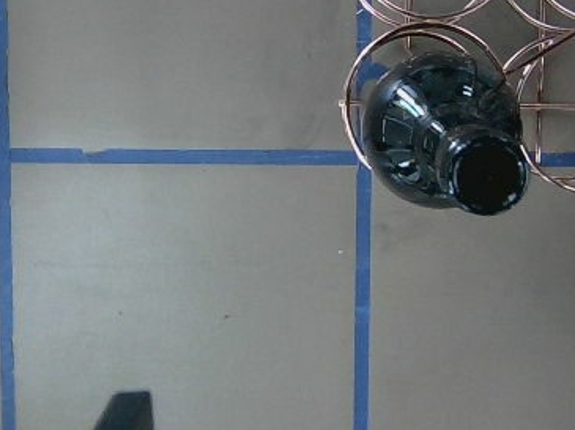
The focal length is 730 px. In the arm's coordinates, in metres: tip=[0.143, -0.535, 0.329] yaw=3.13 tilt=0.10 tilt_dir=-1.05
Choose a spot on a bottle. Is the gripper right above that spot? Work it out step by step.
Bottle: at (441, 117)
Where the gripper would land: (362, 217)
Gap right in the picture ≈ 0.031 m
Gap up in the picture ≈ 0.064 m
Picture right, in the arm's axes = (cos(yaw), sin(yaw)) = (cos(3.13), sin(3.13)) = (-1.000, 0.012)
Picture up, in the arm's axes = (-sin(yaw), cos(yaw)) = (-0.012, -1.000)
Move = gap right × picture right + gap up × picture up = 0.031 × (-1.000, 0.012) + 0.064 × (-0.012, -1.000) = (-0.032, -0.064) m
Goal = tip + move = (0.143, -0.535) + (-0.032, -0.064) = (0.111, -0.599) m
Length of the move = √((-0.032)² + (-0.064)²) = 0.072 m
Lined up (within 0.02 m)? 0.072 ≥ 0.02, so no
